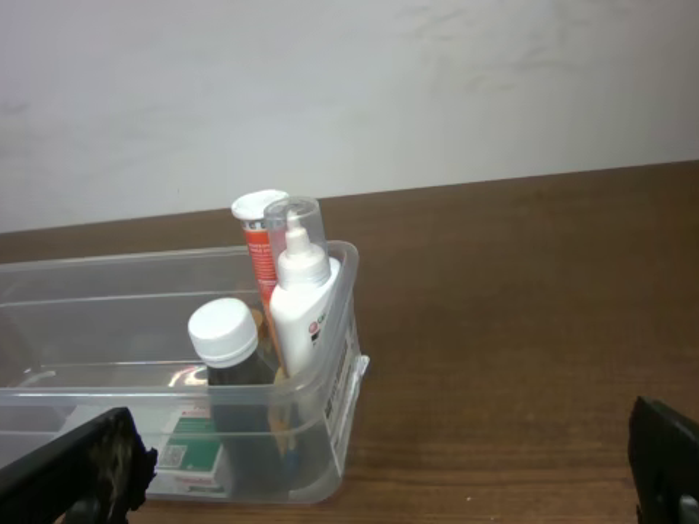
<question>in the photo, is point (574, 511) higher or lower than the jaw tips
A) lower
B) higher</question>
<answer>A</answer>
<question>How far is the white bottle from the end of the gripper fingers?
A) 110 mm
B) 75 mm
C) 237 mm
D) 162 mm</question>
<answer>D</answer>
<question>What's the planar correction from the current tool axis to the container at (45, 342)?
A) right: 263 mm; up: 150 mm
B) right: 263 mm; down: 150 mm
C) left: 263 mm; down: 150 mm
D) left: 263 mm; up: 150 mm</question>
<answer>C</answer>
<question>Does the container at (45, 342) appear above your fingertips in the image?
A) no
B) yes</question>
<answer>B</answer>
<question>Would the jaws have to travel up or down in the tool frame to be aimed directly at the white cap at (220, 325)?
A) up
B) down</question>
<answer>B</answer>
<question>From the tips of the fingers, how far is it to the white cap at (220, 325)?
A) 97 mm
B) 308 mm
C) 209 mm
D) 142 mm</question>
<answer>D</answer>
